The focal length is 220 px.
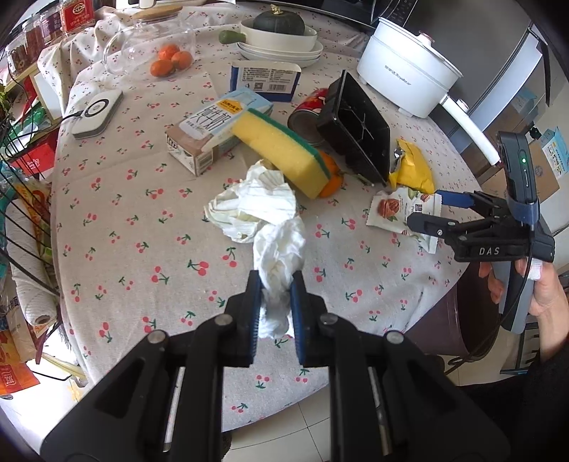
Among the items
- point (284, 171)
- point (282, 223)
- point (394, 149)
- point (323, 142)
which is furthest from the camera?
point (394, 149)

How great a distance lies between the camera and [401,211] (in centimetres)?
23.6

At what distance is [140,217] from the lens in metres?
0.176

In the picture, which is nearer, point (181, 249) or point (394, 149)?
point (181, 249)

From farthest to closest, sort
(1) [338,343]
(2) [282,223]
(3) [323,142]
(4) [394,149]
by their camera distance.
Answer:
(4) [394,149]
(3) [323,142]
(2) [282,223]
(1) [338,343]

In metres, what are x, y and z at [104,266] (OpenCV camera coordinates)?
(-0.152, 0.039, 0.148)

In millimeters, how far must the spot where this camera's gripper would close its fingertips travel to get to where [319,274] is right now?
74

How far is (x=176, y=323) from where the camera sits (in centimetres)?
14.7

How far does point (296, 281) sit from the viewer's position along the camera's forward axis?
0.345 feet

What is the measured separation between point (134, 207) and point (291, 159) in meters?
0.152

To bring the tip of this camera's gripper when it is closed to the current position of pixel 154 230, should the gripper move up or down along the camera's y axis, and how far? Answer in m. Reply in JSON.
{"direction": "up", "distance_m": 0.028}

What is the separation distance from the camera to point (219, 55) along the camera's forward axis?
0.322m

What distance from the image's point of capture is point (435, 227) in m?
0.155

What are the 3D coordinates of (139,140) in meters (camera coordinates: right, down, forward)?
(-0.161, -0.098, 0.209)

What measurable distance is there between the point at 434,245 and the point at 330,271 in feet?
0.473

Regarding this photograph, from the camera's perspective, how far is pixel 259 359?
0.489 ft

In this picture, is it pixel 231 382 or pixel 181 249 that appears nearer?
pixel 231 382

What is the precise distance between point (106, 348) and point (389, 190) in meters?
0.349

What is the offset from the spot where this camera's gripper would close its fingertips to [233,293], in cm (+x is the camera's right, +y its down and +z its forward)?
(-3.3, 2.2, 3.9)

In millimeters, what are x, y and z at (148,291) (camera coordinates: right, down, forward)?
(-104, 56, 152)

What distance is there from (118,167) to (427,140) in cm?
54.3

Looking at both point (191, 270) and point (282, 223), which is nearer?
point (282, 223)

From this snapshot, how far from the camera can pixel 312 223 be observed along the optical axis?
0.213 m

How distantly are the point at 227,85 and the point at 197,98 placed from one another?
5.7 centimetres

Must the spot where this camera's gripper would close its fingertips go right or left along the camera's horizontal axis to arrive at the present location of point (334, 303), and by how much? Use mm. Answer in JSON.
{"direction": "right", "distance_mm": 54}

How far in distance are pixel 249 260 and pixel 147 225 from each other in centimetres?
10.0

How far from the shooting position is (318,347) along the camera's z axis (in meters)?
0.068
